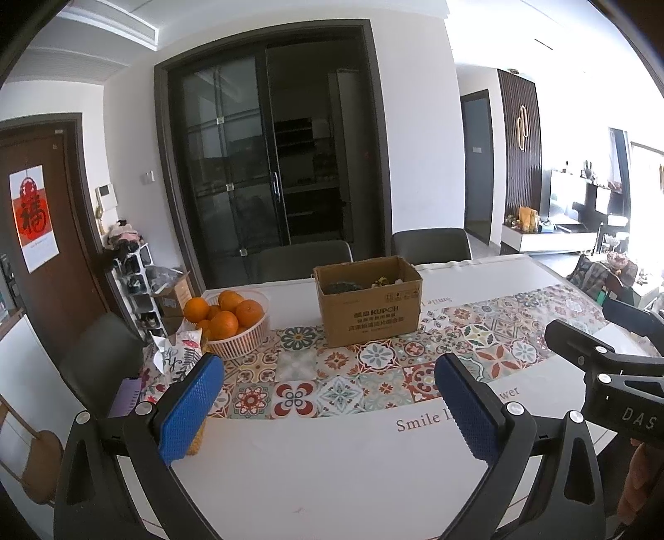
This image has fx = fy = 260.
1. Camera distance of pixel <187, 113>? Give it in m. A rough figure will do. Tell me briefly.
The camera is 1.3 m from pixel <187, 113>.
2. Tell which is farther away: pixel <441, 252> or pixel <390, 198>. Tell me briefly.
My answer is pixel <390, 198>.
3. Not the pixel distance, the real one: how far is pixel <441, 252> from pixel <187, 113>? Give it in m. A rough figure will do. Tell me briefly.
The distance is about 1.9 m.
4. Work out how far pixel <390, 198> is from pixel <406, 97>. Give it in m. A rough figure will do. Tell me briefly.
About 0.7 m, straight-line.
5. Could you estimate how far pixel <233, 480> is from the camera? Give it in m. A rough figure will do. Tell me briefly.
The depth is 0.3 m.
6. Estimate the camera's range to pixel <406, 97>. Give it in m. A rough figure will do. Tell me briefly.
About 1.3 m from the camera.
7. From where the camera sits, does pixel <427, 333> lie nearer than pixel <207, 112>?
Yes.
